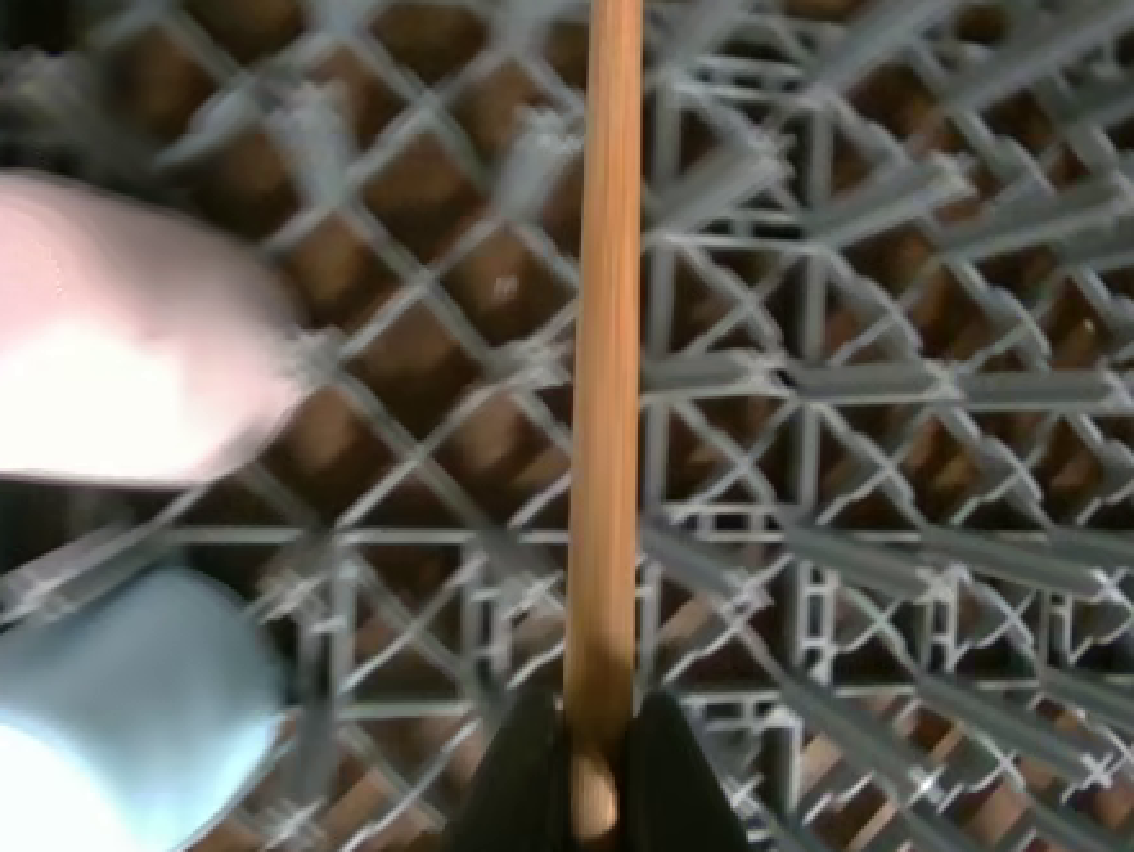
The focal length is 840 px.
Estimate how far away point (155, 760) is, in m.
0.180
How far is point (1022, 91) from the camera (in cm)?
30.7
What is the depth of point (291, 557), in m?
0.258
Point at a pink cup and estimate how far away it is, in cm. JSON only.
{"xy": [60, 343], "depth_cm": 15.7}
